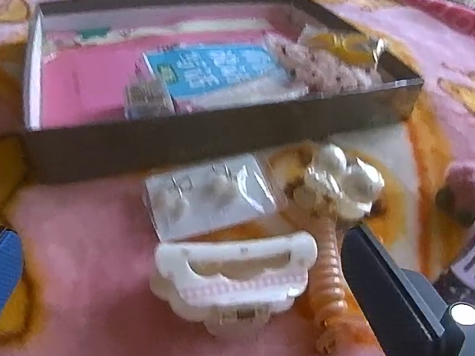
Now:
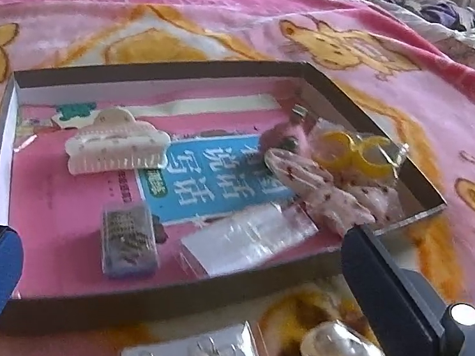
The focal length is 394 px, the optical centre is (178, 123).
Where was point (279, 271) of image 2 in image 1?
[279, 113]
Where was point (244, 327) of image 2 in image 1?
[254, 158]
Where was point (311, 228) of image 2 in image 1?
[303, 89]
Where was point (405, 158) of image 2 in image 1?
[384, 49]
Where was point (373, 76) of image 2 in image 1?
[358, 9]
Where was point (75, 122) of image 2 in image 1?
[94, 40]
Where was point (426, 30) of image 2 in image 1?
out of view
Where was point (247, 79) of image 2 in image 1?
[242, 5]
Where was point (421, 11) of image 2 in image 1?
out of view
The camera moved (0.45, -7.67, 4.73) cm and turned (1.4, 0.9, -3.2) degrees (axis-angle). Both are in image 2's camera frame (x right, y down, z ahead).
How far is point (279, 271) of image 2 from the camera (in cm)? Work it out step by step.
Match in image 1: (279, 113)
Lens distortion: too large to triangulate
Depth by eye ≈ 19.4 cm
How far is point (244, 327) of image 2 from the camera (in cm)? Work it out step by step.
Match in image 1: (254, 158)
Lens distortion: too large to triangulate
Depth by eye ≈ 17.8 cm
